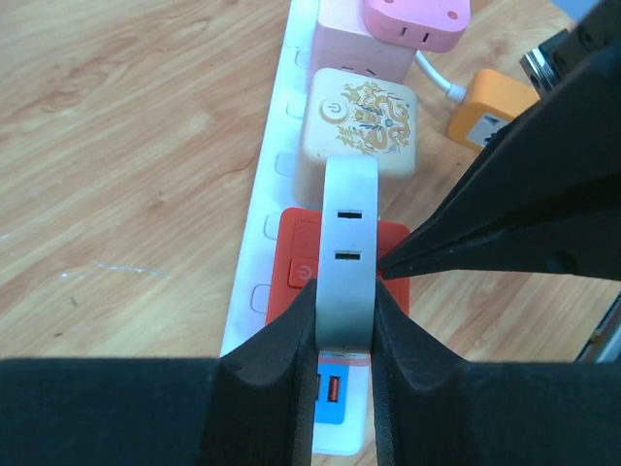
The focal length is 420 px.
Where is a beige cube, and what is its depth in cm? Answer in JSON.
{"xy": [360, 112], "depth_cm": 20.5}
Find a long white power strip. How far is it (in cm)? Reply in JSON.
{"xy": [343, 415], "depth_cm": 20.9}
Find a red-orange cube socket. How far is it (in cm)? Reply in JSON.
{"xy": [300, 225], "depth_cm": 18.2}
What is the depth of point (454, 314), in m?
0.275
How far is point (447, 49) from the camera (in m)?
0.227
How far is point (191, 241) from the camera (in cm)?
25.7
